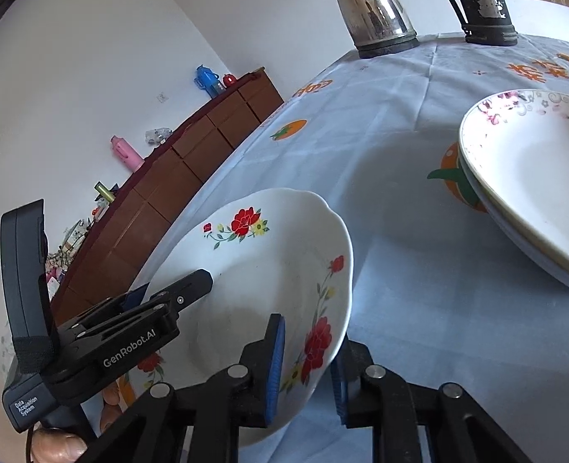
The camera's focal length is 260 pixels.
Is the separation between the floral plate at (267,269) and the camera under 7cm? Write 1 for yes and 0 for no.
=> 0
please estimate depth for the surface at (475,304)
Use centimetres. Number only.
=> 9.0
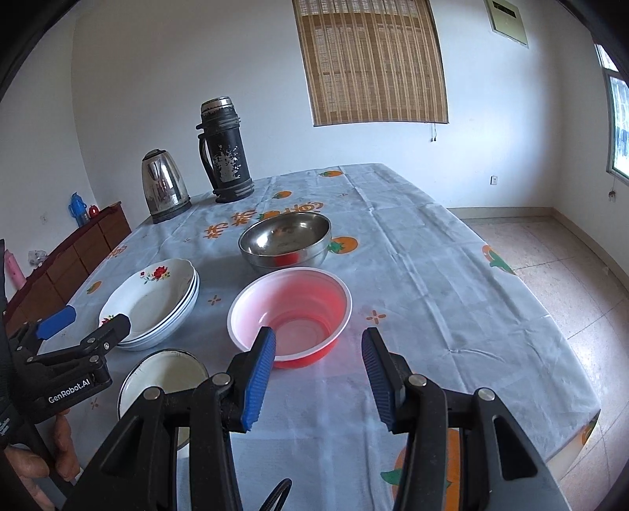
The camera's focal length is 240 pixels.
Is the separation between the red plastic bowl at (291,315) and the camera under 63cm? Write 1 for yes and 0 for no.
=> 1
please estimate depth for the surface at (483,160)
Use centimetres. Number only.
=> 176.8
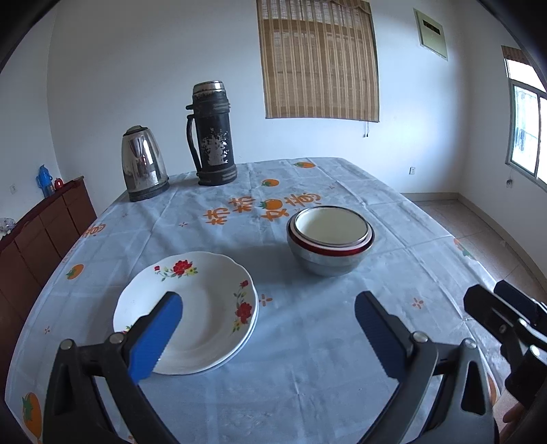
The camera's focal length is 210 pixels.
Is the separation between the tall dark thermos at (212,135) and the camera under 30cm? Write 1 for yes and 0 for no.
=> 0
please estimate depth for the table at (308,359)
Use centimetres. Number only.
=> 19.1
